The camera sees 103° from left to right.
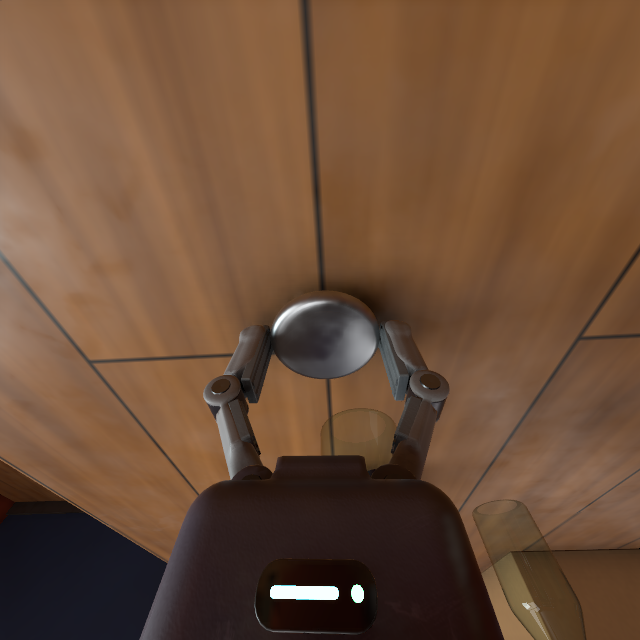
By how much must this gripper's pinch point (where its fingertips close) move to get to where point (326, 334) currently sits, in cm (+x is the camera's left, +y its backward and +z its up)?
(-0.1, 0.4, 0.5)

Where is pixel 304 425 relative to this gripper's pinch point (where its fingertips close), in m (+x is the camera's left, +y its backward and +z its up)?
(0.014, -0.070, -0.067)

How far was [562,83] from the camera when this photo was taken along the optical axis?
80 millimetres

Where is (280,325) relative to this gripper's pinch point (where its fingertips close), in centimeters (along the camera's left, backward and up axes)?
(2.0, 0.7, 0.9)

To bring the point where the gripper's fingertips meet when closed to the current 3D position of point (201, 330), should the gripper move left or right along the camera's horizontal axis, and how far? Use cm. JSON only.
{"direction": "left", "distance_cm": 6.6}

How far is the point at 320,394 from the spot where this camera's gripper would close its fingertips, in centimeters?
6.2

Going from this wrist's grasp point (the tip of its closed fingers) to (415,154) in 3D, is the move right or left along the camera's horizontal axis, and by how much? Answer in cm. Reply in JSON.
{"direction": "right", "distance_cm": 3.2}

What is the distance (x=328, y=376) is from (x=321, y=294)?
0.048 meters

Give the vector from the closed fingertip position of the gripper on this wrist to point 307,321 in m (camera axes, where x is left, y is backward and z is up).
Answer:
(0.008, 0.008, 0.011)

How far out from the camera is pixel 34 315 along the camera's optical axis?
130 mm

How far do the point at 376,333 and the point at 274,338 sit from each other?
4.7 cm

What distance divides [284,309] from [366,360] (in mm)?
48

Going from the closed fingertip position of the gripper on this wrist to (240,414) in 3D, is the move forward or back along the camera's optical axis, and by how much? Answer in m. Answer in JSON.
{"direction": "back", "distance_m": 0.037}

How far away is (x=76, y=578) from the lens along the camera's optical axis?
185.4cm

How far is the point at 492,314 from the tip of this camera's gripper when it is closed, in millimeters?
89

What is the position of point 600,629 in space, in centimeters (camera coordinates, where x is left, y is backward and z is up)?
(-35.7, -32.4, -39.4)

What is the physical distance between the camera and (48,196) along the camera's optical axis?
9.8 centimetres

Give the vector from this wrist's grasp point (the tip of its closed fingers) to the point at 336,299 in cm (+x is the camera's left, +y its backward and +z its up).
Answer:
(-0.5, 1.4, 2.0)

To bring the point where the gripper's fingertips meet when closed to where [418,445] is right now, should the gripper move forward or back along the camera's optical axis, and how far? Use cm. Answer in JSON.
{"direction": "back", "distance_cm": 4.7}

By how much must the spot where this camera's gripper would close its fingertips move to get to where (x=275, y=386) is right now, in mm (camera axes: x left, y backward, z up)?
(31, -44, -32)
